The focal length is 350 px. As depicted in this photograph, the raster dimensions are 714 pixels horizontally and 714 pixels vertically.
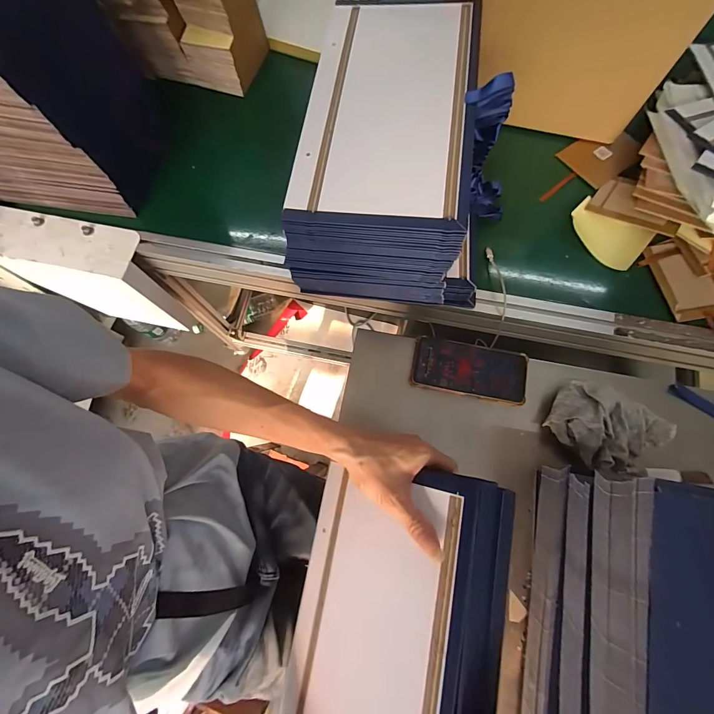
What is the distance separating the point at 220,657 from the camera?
1.495ft

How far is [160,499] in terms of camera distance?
0.35 m

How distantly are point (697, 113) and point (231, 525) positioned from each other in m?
0.98

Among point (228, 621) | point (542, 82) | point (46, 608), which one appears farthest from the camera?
point (542, 82)

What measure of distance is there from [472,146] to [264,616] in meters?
0.69

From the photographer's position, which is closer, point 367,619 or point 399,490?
point 399,490

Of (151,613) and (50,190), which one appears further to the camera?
(50,190)

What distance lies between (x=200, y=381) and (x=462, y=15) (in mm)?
594

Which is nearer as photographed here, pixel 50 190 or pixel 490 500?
pixel 490 500

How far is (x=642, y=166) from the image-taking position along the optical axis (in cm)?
59.8

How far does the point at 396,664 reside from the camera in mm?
475

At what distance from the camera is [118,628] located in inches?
10.28

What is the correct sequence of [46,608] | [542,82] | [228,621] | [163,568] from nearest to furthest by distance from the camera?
[46,608] → [163,568] → [228,621] → [542,82]

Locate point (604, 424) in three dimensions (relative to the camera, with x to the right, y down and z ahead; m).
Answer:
(0.324, 0.089, 0.459)

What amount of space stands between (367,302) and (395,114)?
31.7 centimetres

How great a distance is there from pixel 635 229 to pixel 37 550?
833 mm

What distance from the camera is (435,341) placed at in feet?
1.76

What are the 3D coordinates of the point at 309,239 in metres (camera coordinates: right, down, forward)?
(-0.057, -0.141, 0.424)

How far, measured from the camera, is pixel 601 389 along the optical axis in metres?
0.48

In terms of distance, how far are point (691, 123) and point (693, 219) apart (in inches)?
6.17

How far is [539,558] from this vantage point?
1.433 feet

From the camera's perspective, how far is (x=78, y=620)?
0.23 meters

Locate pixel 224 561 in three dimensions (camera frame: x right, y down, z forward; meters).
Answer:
(-0.170, 0.261, 0.449)
